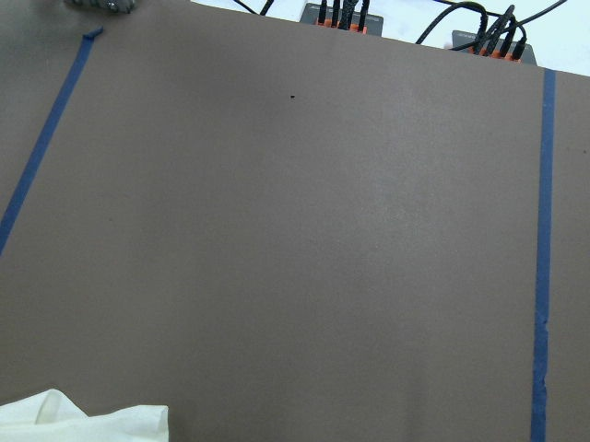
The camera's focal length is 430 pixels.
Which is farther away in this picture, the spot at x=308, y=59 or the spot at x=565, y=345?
spot at x=308, y=59
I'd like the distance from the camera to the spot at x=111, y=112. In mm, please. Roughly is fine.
351
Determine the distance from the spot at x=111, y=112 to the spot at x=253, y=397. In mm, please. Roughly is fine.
250
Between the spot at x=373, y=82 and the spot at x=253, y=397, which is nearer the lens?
spot at x=253, y=397
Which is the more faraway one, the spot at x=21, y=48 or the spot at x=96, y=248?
spot at x=21, y=48
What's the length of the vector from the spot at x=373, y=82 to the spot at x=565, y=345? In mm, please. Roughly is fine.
252
